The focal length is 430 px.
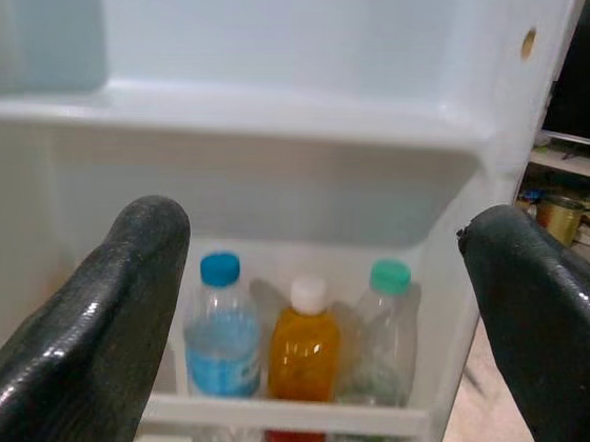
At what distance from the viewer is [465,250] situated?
102 millimetres

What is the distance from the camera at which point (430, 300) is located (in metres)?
0.317

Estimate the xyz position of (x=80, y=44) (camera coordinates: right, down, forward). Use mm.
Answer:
(-136, -112, 268)

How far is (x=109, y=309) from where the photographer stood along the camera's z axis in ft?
0.205

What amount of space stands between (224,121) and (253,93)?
0.155ft

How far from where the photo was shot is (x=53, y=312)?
0.061m

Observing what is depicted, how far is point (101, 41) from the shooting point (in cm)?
26.8

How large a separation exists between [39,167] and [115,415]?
0.285 meters

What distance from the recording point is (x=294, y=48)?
268 millimetres

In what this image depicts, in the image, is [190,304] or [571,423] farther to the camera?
[190,304]

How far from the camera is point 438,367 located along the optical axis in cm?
31.6

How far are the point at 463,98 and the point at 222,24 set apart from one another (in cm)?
15.6

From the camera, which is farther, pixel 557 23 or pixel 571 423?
pixel 557 23

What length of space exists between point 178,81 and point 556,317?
0.260 meters

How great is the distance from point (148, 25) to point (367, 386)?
1.012 ft

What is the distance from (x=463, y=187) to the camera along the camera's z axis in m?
0.271

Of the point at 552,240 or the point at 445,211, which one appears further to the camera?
the point at 445,211

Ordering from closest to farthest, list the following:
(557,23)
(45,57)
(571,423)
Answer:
(571,423), (557,23), (45,57)

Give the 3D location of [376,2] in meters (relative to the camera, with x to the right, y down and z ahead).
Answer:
(0.049, -0.132, 0.256)

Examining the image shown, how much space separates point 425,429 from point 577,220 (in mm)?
1493

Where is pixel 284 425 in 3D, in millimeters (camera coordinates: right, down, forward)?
(-8, 152, 322)

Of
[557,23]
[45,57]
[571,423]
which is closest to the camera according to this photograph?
[571,423]

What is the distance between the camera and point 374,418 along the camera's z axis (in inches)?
12.52
